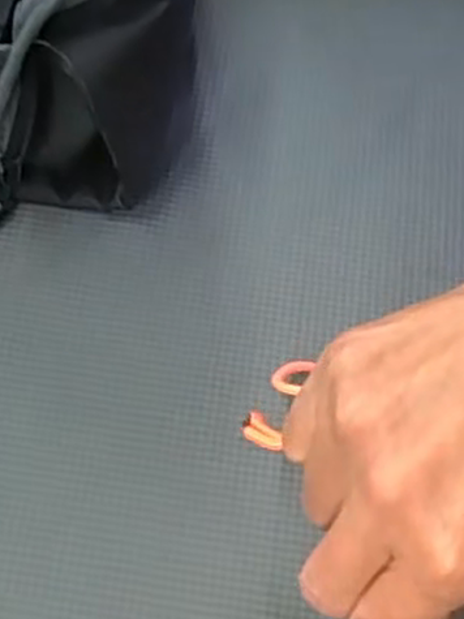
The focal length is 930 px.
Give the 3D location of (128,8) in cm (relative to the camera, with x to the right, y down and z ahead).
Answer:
(-3.7, -10.9, 32.9)

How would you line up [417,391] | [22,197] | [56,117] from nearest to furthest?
[417,391]
[56,117]
[22,197]

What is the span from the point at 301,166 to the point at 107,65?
5.04 inches

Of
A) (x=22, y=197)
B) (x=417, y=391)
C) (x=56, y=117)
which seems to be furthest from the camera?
(x=22, y=197)

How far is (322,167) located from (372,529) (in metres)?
0.232

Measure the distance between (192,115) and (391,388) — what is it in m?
0.233

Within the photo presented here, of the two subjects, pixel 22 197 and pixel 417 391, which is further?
pixel 22 197

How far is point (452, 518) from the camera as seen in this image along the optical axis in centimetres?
22.7

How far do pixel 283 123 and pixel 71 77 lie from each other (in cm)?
13.5

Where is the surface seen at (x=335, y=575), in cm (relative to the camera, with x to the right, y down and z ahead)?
(2.7, 7.0, 25.3)

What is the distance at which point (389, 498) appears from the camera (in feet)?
0.753

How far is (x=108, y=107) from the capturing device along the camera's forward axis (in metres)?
0.350

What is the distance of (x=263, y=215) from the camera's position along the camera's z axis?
42.3 cm

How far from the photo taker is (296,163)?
0.435m

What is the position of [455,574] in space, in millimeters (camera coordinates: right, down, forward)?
(52, 62, 226)

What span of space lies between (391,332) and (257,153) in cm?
20.4

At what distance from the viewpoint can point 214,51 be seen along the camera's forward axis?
1.534 feet

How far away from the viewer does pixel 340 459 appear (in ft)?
0.807

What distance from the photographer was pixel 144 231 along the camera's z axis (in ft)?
1.338

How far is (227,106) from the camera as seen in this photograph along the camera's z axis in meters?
0.450

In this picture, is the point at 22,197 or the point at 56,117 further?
the point at 22,197

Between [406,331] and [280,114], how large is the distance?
221mm
